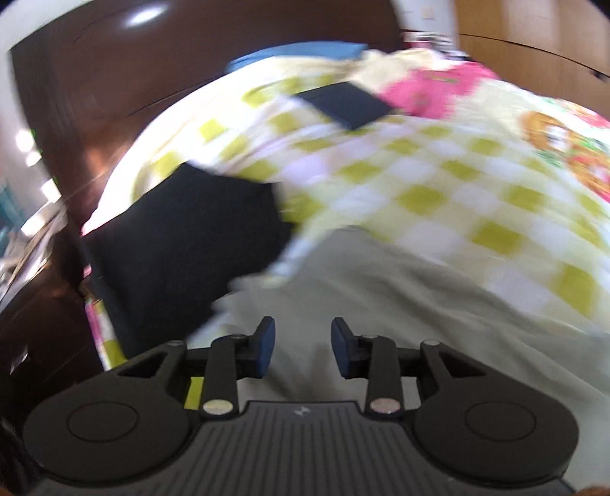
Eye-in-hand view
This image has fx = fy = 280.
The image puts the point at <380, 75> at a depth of 67.8 centimetres.
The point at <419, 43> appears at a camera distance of 105.6 centimetres.
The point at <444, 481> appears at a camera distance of 3.3 centimetres.
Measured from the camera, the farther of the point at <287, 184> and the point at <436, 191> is the point at <287, 184>.
